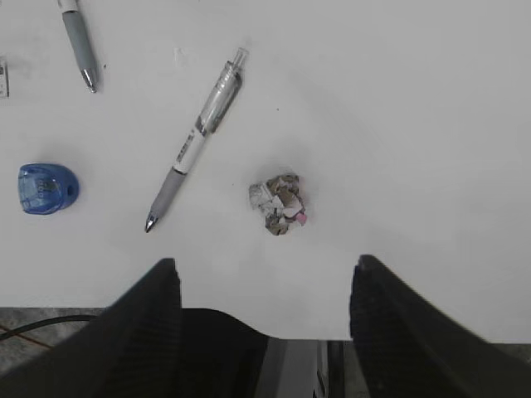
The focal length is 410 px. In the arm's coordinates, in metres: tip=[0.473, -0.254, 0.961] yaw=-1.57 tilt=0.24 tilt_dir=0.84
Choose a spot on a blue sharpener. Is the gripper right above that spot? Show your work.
Blue sharpener: pixel (46, 187)
Where the gripper would land: (303, 155)
Gap right in the picture ≈ -0.187 m
Gap up in the picture ≈ -0.026 m
Picture right, in the arm's axes = (cos(yaw), sin(yaw)) = (cos(-1.57), sin(-1.57)) = (0.001, -1.000)
Picture up, in the arm's axes = (-sin(yaw), cos(yaw)) = (1.000, 0.001)
Move = gap right × picture right + gap up × picture up = -0.187 × (0.001, -1.000) + (-0.026) × (1.000, 0.001) = (-0.026, 0.187) m
Target = tip + move = (0.473, -0.254) + (-0.026, 0.187) = (0.447, -0.067) m
Length of the move = √((-0.026)² + 0.187²) = 0.189 m
Lined up (within 0.02 m)? 0.189 ≥ 0.02, so no
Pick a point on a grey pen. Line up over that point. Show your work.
Grey pen: pixel (195, 141)
Where the gripper would land: (303, 155)
Gap right in the picture ≈ -0.075 m
Gap up in the picture ≈ 0.010 m
Picture right, in the arm's axes = (cos(yaw), sin(yaw)) = (cos(-1.57), sin(-1.57)) = (0.001, -1.000)
Picture up, in the arm's axes = (-sin(yaw), cos(yaw)) = (1.000, 0.001)
Move = gap right × picture right + gap up × picture up = -0.075 × (0.001, -1.000) + 0.010 × (1.000, 0.001) = (0.010, 0.075) m
Target = tip + move = (0.473, -0.254) + (0.010, 0.075) = (0.483, -0.179) m
Length of the move = √(0.010² + 0.075²) = 0.076 m
Already lined up (within 0.02 m)? 0.076 ≥ 0.02, so no
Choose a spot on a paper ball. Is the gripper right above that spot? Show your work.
Paper ball: pixel (280, 203)
Where the gripper would land: (303, 155)
Gap right in the picture ≈ -0.012 m
Gap up in the picture ≈ -0.026 m
Picture right, in the arm's axes = (cos(yaw), sin(yaw)) = (cos(-1.57), sin(-1.57)) = (0.001, -1.000)
Picture up, in the arm's axes = (-sin(yaw), cos(yaw)) = (1.000, 0.001)
Move = gap right × picture right + gap up × picture up = -0.012 × (0.001, -1.000) + (-0.026) × (1.000, 0.001) = (-0.026, 0.012) m
Target = tip + move = (0.473, -0.254) + (-0.026, 0.012) = (0.447, -0.242) m
Length of the move = √((-0.026)² + 0.012²) = 0.029 m
Lined up (within 0.02 m)? 0.029 ≥ 0.02, so no
